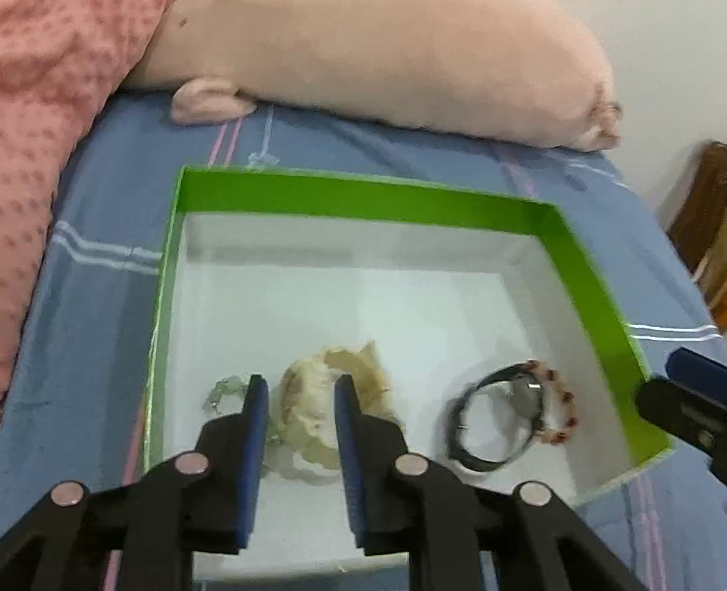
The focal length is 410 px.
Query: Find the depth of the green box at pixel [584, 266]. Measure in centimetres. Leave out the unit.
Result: 26.9
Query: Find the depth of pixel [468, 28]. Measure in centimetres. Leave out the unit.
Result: 36.6
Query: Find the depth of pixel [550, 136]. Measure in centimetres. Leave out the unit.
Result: 48.0
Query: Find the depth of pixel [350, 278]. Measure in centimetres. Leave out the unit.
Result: 28.7
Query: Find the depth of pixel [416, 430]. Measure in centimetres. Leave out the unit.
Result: 23.1
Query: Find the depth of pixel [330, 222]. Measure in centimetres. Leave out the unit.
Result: 26.1
